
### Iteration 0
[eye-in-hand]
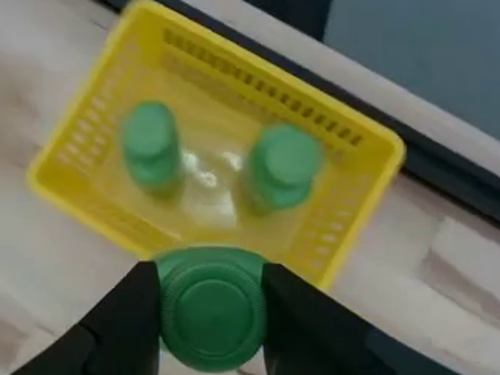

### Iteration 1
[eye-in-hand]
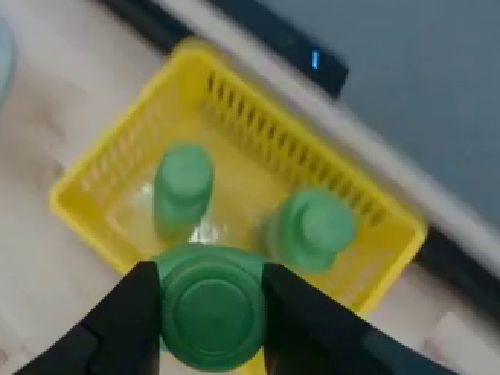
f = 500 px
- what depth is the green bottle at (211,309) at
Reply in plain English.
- The distance from the camera to the green bottle at (211,309) is 92 mm.
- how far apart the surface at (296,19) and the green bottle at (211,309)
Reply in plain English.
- The straight-line distance between the surface at (296,19) and the green bottle at (211,309) is 1270 mm.
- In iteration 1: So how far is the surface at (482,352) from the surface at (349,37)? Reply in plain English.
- The distance separating the surface at (482,352) and the surface at (349,37) is roughly 1095 mm.
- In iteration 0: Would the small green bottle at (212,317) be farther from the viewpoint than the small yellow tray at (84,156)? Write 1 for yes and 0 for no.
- 0
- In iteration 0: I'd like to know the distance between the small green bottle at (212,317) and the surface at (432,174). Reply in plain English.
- The surface at (432,174) lies at a distance from the small green bottle at (212,317) of about 231 mm.
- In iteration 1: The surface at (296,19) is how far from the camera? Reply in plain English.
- The scene depth at the surface at (296,19) is 1277 mm.
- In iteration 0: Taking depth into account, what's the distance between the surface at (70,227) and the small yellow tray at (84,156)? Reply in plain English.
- Taking depth into account, the surface at (70,227) and the small yellow tray at (84,156) are 49 mm apart.
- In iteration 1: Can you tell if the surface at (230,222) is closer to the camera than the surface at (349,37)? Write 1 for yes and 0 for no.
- 1
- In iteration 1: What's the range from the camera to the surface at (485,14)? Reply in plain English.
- By my estimate, the surface at (485,14) is 1371 mm from the camera.
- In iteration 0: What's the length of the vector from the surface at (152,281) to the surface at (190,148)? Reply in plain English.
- In the real scene, the surface at (152,281) and the surface at (190,148) are separated by 207 mm, point to point.
